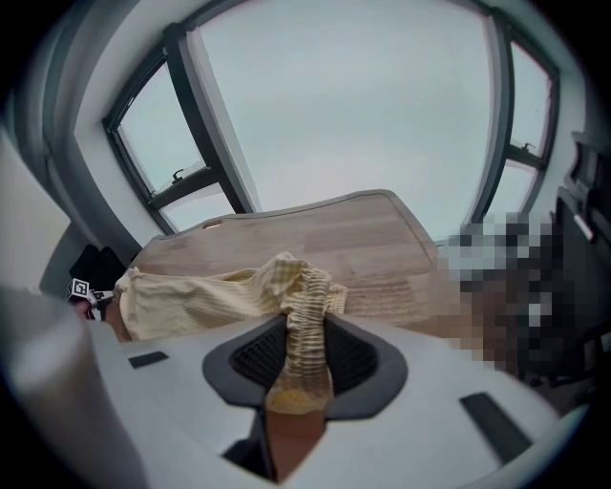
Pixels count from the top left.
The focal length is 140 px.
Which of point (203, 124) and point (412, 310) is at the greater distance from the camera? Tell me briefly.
Point (203, 124) is the farther one.
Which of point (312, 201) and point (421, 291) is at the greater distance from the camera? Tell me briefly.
Point (312, 201) is the farther one.
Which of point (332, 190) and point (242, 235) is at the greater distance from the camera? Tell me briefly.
Point (332, 190) is the farther one.
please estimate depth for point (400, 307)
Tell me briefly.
Depth: 17.9 cm.
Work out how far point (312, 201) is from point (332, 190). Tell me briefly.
I get 13.7 cm.
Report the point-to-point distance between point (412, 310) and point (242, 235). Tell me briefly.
Roughly 44.3 cm.
